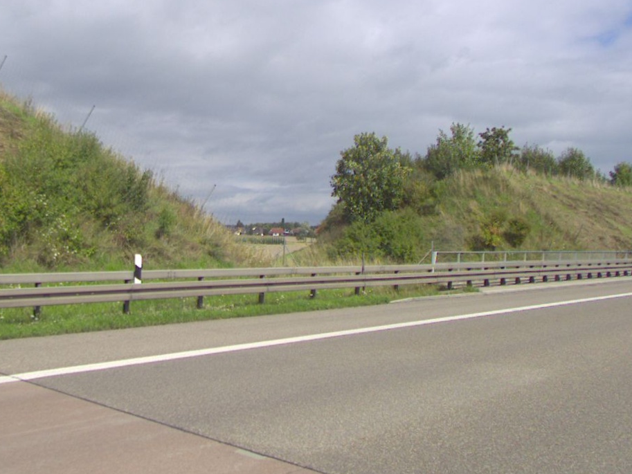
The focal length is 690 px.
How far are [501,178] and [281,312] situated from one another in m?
45.1

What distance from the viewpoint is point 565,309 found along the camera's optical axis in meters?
17.8

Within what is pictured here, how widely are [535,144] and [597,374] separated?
7440cm

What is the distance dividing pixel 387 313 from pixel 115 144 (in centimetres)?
1318

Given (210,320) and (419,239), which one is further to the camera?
(419,239)

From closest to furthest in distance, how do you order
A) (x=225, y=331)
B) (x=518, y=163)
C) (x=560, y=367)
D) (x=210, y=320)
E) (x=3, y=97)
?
(x=560, y=367), (x=225, y=331), (x=210, y=320), (x=3, y=97), (x=518, y=163)

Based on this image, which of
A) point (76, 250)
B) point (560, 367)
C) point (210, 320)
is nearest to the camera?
point (560, 367)

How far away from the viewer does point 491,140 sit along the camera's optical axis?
2799 inches

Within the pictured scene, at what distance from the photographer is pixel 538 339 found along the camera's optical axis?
39.4ft

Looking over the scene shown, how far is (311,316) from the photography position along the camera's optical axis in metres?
14.7

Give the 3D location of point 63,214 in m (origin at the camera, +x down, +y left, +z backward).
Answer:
(-0.57, 6.63, -17.31)

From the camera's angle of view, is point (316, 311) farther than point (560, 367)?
Yes

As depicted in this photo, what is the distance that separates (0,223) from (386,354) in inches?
376

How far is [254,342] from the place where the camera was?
35.8ft

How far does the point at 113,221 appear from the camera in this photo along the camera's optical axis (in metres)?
18.7

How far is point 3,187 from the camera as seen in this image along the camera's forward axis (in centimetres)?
1604

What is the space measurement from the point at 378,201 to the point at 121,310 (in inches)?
1689

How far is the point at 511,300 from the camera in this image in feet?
67.3

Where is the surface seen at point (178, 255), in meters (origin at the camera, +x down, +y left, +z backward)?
(0.52, 3.98, -19.73)

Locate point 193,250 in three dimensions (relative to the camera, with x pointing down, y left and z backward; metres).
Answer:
(0.38, 3.69, -20.55)

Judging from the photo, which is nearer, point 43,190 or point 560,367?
point 560,367

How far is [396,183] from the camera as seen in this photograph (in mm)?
55120

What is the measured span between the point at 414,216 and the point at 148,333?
1695 inches
